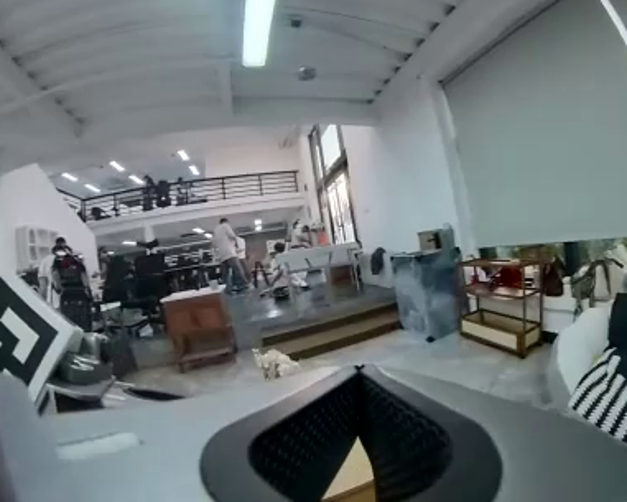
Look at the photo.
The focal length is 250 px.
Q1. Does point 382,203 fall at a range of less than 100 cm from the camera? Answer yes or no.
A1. No

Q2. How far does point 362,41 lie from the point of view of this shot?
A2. 188 cm

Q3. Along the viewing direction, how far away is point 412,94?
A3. 230 cm

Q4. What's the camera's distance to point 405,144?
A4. 261 cm

